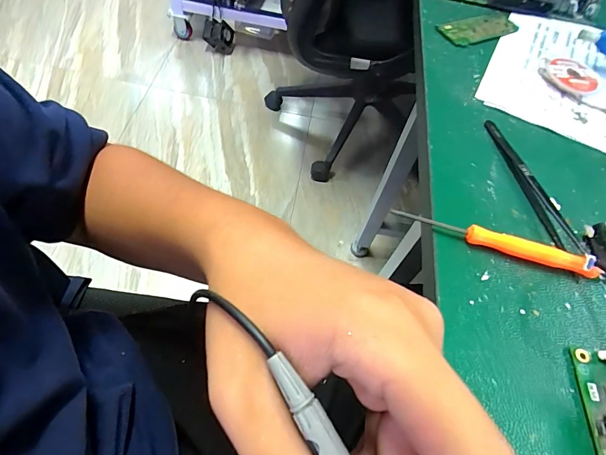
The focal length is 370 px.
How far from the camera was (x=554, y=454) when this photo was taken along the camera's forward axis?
0.173 meters

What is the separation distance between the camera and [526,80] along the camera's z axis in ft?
1.106

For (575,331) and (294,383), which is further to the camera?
(575,331)

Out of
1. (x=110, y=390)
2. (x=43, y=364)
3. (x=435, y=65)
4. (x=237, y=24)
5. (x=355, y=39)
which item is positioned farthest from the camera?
(x=237, y=24)

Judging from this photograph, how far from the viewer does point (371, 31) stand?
845mm

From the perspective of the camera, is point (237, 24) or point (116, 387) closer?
point (116, 387)

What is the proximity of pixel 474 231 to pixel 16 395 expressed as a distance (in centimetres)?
29.4

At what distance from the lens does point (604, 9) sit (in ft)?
1.339

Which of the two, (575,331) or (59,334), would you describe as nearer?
(575,331)

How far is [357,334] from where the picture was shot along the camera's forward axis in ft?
0.336

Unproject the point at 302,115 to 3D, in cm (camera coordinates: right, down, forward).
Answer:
(-0.1, -43.2, 144.2)

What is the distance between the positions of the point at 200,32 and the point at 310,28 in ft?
3.007

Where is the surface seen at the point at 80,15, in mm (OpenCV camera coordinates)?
(-1017, -971, 1709)

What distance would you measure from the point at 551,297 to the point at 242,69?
1510 millimetres

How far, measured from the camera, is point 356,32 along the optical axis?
85.1 cm

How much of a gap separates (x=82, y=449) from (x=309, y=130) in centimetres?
131.5

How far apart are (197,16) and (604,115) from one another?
1.587 meters

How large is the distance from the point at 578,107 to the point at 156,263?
37.5 centimetres

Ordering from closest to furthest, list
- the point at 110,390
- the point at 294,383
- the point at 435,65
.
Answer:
the point at 294,383 → the point at 110,390 → the point at 435,65

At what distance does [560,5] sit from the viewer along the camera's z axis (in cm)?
41.1

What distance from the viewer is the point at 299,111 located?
56.96 inches

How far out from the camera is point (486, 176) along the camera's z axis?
0.265 metres

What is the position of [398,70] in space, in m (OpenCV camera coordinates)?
(0.231, -0.380, 0.906)
